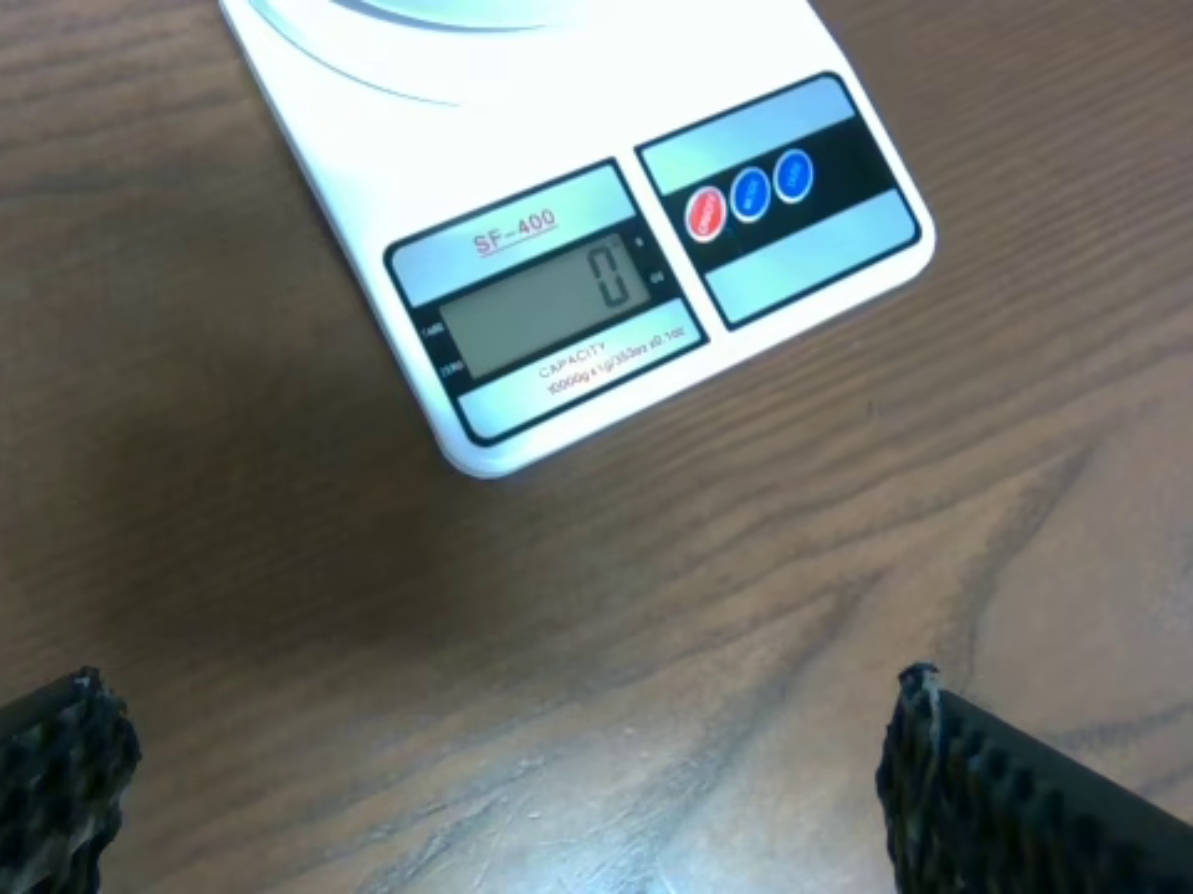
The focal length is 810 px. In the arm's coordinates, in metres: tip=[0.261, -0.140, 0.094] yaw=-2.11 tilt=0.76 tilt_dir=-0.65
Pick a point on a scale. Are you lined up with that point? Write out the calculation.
Scale: pixel (610, 177)
Going straight down, the gripper lands at: (463, 716)
Gap right in the image: about 0.033 m
Gap up in the image: about 0.134 m
Image right, in the arm's axes = (cos(yaw), sin(yaw)) = (cos(-2.11), sin(-2.11)) = (-0.513, -0.858)
Image up, in the arm's axes = (-sin(yaw), cos(yaw)) = (0.858, -0.513)
Move = gap right * image right + gap up * image up = 0.033 * (-0.513, -0.858) + 0.134 * (0.858, -0.513) = (0.098, -0.097) m
Target = tip + move = (0.261, -0.140) + (0.098, -0.097) = (0.359, -0.237) m
Length of the move = sqrt(0.098^2 + (-0.097)^2) = 0.138 m
Lined up (within 0.02 m)? 0.138 >= 0.02, so no
